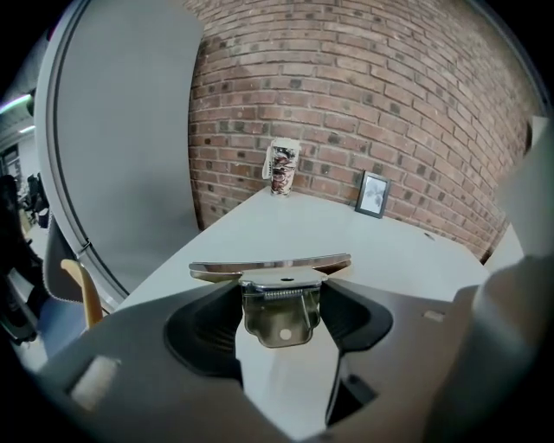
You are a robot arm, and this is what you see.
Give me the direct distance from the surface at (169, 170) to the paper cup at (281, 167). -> roughly 45.6 centimetres
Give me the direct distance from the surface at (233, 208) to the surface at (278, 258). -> roughly 50.5 centimetres
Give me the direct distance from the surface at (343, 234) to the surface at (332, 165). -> roughly 27.2 centimetres
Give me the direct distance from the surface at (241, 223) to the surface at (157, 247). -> roughly 48.1 centimetres
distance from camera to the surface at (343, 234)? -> roughly 30.5 centimetres
